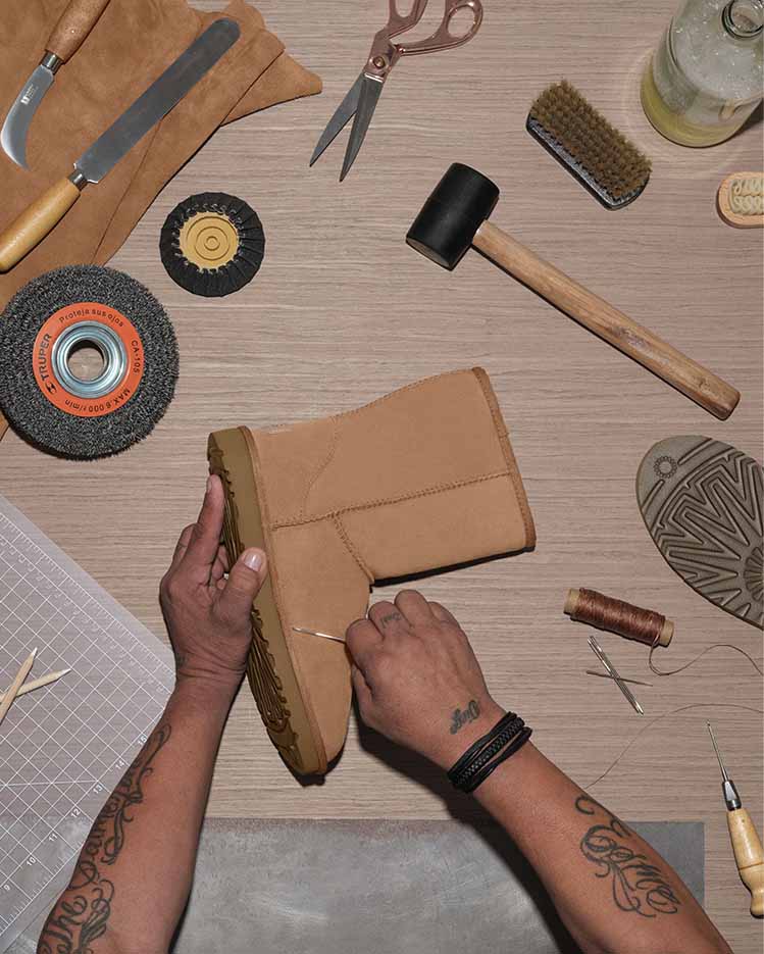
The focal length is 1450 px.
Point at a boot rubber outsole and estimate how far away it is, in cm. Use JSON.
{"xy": [265, 608], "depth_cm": 110.5}
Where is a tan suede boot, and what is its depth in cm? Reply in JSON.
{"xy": [359, 531], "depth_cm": 113.0}
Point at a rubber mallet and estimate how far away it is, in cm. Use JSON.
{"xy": [593, 312], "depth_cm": 118.2}
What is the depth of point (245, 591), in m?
1.097
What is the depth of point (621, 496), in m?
1.199
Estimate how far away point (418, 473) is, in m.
1.132
